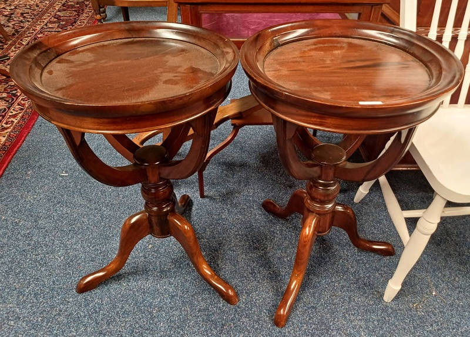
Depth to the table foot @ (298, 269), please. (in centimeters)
130.9 centimeters

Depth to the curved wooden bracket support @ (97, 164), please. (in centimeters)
115.2 centimeters

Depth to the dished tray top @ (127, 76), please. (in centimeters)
108.8 centimeters

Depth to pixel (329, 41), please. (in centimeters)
123.8 centimeters

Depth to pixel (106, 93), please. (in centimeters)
102.2 centimeters

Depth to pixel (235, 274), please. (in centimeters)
140.3 centimeters

